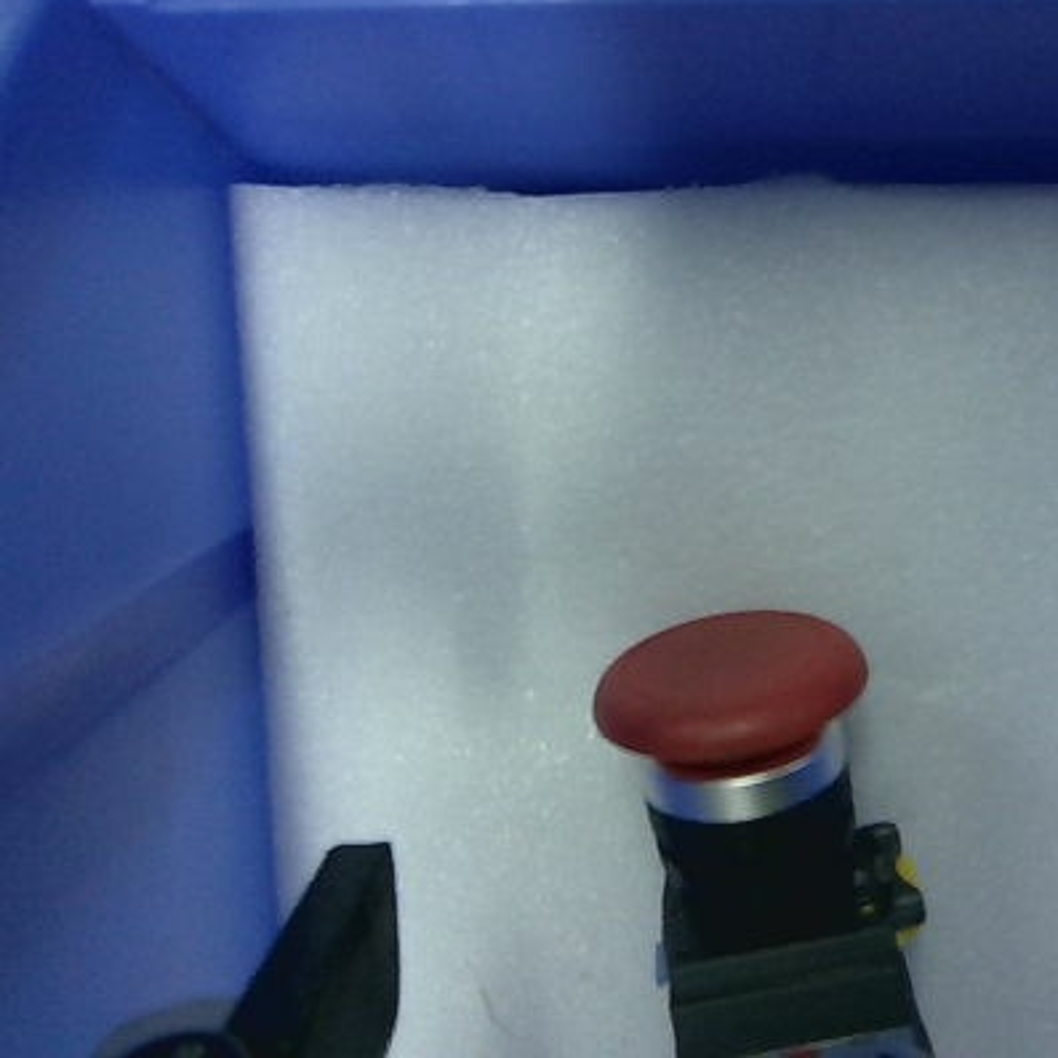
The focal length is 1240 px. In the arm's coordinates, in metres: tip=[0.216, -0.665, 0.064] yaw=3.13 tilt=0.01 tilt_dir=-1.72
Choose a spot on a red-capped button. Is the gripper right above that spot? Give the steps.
Red-capped button: at (726, 696)
Going straight down, the gripper lands at: (783, 854)
Offset right in the image ≈ -0.007 m
Offset up in the image ≈ 0.022 m
Image right, in the arm's axes = (cos(yaw), sin(yaw)) = (cos(3.13), sin(3.13)) = (-1.000, 0.012)
Image up, in the arm's axes = (-sin(yaw), cos(yaw)) = (-0.012, -1.000)
Move = offset right × image right + offset up × image up = -0.007 × (-1.000, 0.012) + 0.022 × (-0.012, -1.000) = (0.007, -0.022) m
Goal = tip + move = (0.216, -0.665) + (0.007, -0.022) = (0.223, -0.687) m
Distance to move = √(0.007² + (-0.022)²) = 0.023 m
Lined up (within 0.02 m)? 0.023 ≥ 0.02, so no
